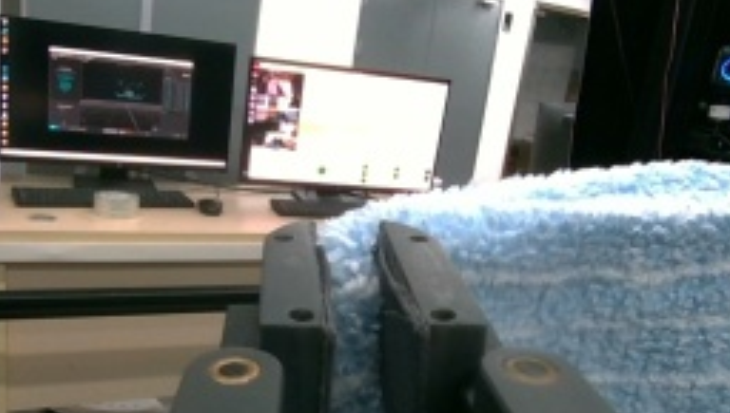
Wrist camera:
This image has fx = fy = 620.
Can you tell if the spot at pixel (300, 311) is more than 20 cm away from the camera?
no
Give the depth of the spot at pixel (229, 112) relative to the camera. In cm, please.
approx. 172.8 cm
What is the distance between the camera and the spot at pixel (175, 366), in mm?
approx. 1399 mm
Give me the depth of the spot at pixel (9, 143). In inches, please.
approx. 56.7 in
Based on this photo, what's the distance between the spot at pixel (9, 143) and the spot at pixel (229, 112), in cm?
approx. 58.5 cm
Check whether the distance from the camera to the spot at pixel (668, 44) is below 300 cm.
yes
